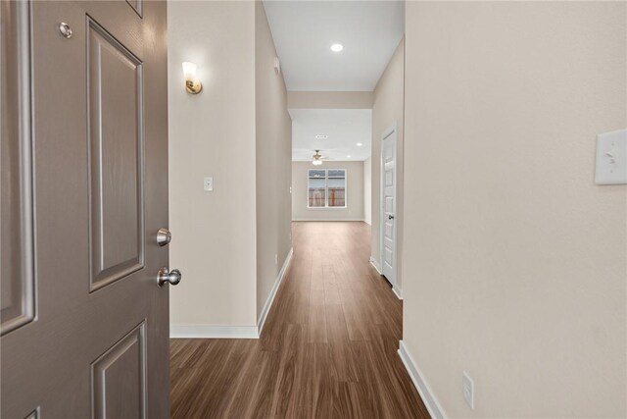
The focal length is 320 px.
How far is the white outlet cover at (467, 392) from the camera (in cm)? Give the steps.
Edges: (463, 371), (472, 409)
Actual span ≈ 15.9 cm
Span in pixels = sqrt((472 - 463)^2 + (409 - 371)^2) = 39 px
Depth = focal length * actual span / span in pixels = 320 * 15.9 / 39 = 130.5 cm
